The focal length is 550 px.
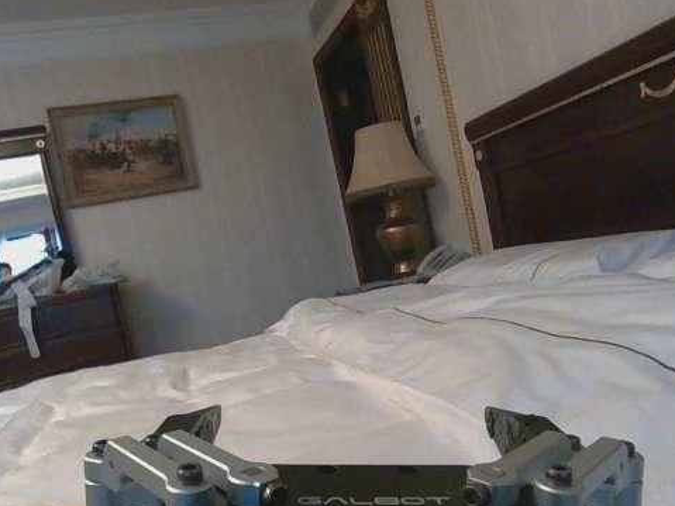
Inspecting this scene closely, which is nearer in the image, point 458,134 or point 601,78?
point 601,78

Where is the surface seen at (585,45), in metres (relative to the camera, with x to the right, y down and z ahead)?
(0.754, -0.628, 1.721)

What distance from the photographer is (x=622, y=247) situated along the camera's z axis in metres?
1.36

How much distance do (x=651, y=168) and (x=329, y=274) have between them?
2.62 m

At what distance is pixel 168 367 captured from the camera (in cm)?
143.0

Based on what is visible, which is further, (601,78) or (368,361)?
(601,78)

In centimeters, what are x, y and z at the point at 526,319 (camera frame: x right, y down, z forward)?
(25.5, 9.0, 74.4)

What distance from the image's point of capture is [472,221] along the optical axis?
2470 millimetres

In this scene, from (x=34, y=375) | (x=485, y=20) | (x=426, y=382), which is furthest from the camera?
(x=34, y=375)

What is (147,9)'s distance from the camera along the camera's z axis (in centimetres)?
349.2

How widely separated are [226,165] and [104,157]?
761 mm

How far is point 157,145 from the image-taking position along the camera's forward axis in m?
3.59

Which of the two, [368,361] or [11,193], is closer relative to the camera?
[368,361]

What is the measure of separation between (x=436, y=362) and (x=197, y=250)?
3.14 m

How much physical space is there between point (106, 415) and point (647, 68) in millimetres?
1543

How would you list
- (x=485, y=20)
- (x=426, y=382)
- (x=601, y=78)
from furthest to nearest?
(x=485, y=20) → (x=601, y=78) → (x=426, y=382)

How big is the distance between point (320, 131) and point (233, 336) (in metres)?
1.56

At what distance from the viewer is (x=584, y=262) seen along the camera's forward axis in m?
1.31

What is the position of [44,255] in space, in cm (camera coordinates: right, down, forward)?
(-178.0, 1.9, 330.7)

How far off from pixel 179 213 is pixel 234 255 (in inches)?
17.76

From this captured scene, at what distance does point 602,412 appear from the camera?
18.15 inches

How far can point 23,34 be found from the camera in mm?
3369

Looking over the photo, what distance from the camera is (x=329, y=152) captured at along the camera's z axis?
398.9 cm
